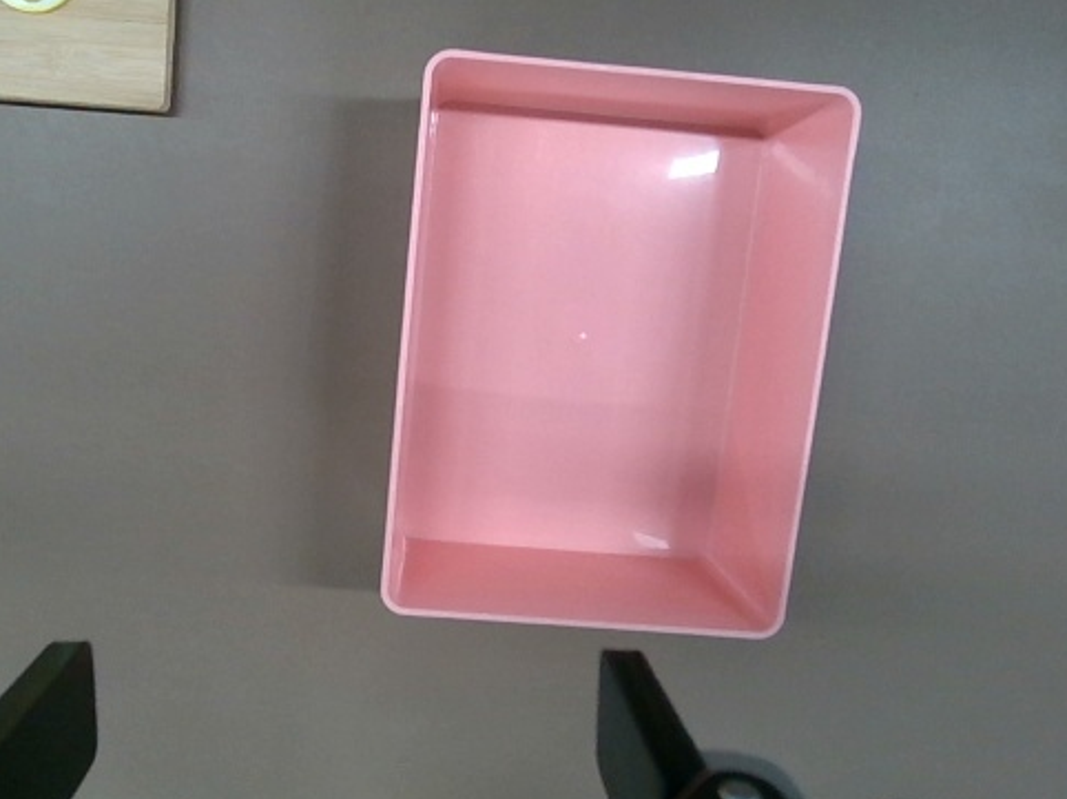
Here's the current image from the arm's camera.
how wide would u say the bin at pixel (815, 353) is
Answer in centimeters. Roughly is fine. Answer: That'd be about 25 centimeters.
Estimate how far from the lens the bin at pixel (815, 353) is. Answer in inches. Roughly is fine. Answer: 19 inches from the camera.
